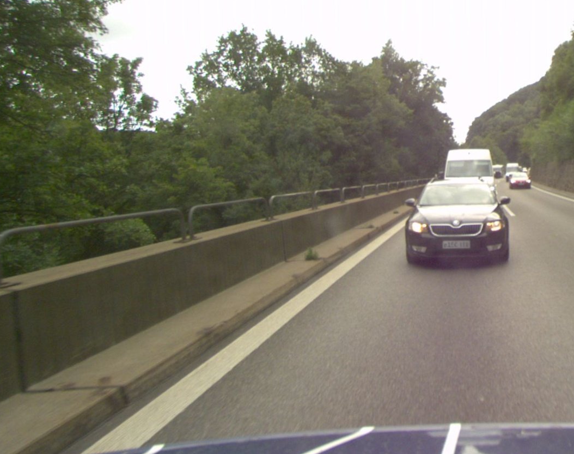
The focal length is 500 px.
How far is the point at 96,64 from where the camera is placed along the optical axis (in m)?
11.5

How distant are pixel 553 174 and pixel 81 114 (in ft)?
108

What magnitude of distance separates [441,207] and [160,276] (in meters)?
5.76

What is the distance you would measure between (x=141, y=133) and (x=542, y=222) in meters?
18.7

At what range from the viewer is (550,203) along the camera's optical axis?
21.2 metres

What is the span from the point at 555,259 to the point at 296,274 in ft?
15.0

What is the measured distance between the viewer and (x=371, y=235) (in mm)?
12701

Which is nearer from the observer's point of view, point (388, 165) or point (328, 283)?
point (328, 283)

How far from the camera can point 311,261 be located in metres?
8.78

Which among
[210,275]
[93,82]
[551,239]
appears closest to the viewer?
[210,275]

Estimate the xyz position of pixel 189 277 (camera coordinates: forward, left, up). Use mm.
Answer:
(6346, 968, -539)

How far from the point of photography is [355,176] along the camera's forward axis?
35.8m

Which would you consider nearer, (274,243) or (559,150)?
(274,243)

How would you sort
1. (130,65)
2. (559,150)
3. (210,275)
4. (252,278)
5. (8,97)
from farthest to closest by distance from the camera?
(559,150), (130,65), (8,97), (252,278), (210,275)

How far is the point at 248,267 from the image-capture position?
7683mm

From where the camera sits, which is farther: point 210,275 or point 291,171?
point 291,171

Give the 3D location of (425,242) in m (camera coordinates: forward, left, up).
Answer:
(7.84, -2.22, -0.29)

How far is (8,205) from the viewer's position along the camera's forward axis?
12.4 metres

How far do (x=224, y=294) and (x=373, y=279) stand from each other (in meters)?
2.36

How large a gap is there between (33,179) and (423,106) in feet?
165

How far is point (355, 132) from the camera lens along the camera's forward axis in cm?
3448

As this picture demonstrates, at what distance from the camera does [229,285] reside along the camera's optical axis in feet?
23.4

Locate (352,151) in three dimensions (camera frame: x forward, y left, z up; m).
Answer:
(39.21, -5.17, 5.82)
